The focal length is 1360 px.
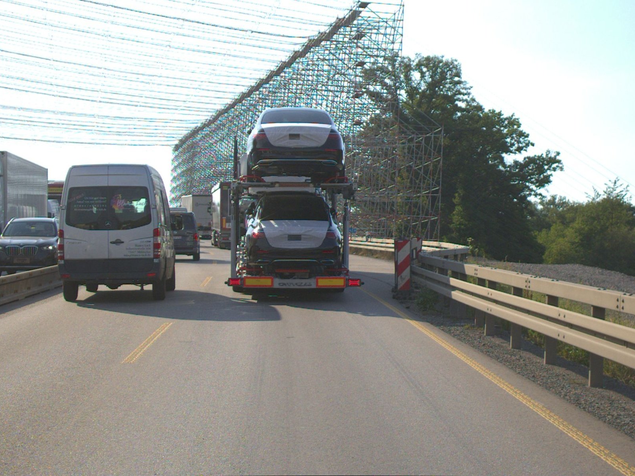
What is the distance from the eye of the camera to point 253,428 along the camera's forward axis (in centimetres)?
1010

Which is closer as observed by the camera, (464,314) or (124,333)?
(124,333)

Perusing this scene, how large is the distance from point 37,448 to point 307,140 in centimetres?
1652

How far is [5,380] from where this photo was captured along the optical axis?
43.4 feet

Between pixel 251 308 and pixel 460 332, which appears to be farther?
pixel 251 308

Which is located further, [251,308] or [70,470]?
[251,308]

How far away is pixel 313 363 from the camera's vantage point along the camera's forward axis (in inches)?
582

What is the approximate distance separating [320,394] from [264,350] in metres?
4.30

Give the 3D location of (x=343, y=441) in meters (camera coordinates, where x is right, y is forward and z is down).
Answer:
(0.18, 9.59, 1.43)

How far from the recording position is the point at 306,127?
25270mm

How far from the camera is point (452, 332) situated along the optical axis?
19.1 meters

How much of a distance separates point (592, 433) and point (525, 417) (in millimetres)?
886

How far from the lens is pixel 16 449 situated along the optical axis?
922 cm

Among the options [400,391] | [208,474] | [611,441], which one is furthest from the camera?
[400,391]

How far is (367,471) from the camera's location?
8430mm

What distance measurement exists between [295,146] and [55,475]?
17.3 meters

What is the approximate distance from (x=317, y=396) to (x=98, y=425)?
244 cm

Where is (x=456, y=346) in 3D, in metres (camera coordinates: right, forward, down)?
(1.73, 16.94, 1.34)

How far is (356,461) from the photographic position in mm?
8712

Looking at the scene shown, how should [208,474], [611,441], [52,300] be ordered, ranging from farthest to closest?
1. [52,300]
2. [611,441]
3. [208,474]

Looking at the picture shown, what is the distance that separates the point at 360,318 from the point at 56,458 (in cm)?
1301

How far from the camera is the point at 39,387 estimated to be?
12591mm

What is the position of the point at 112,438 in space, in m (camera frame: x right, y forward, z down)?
(-1.46, 9.71, 1.42)
